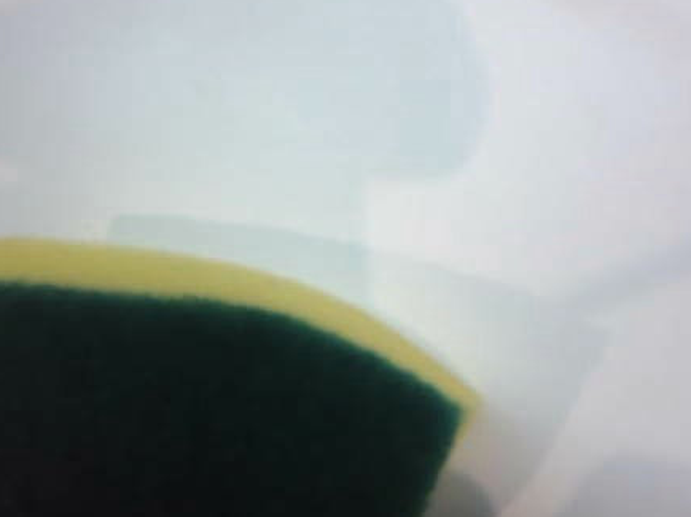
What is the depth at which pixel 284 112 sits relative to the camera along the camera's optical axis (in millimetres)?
109

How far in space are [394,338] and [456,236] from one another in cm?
1.7

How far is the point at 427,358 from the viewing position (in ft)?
0.33

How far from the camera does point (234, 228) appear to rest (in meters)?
0.11

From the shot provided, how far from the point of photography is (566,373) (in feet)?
0.32

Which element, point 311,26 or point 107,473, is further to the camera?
point 311,26

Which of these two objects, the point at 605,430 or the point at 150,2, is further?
the point at 150,2

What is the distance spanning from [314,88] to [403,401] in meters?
0.05

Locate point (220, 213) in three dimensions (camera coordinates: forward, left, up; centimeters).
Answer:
(11.2, 1.9, 0.7)

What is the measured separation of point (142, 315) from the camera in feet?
0.29

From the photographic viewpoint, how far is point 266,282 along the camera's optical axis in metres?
0.11

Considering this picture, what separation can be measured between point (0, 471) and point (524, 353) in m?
0.07

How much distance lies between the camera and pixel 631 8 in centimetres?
9.5

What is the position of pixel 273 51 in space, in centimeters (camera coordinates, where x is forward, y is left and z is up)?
(11.0, 1.1, 3.1)

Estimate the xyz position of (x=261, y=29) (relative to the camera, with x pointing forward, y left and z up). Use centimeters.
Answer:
(11.0, 1.3, 3.5)

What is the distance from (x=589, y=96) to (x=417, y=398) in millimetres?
46

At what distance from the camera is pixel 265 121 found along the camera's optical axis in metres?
0.11

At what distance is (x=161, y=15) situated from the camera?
116mm

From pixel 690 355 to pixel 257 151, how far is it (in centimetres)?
6.6

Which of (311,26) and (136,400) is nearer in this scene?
(136,400)
